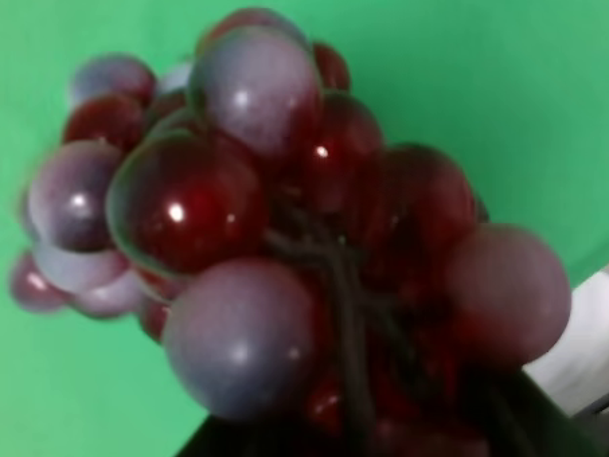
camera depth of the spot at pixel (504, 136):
45.1 cm
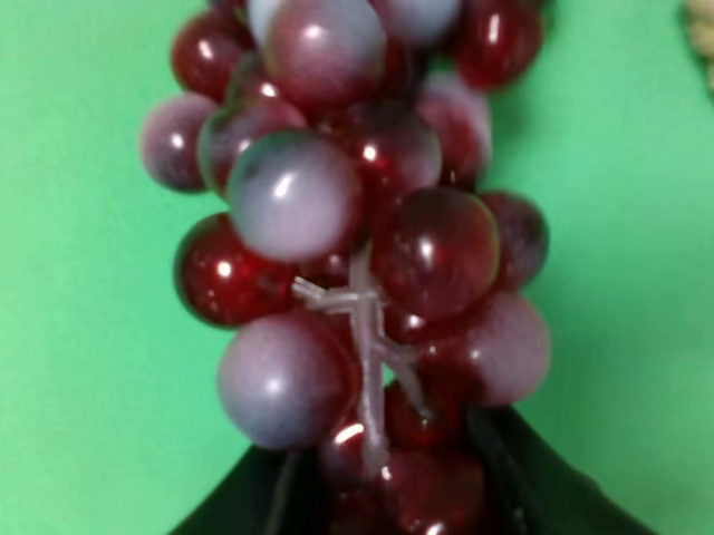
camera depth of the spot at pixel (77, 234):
19.5 cm
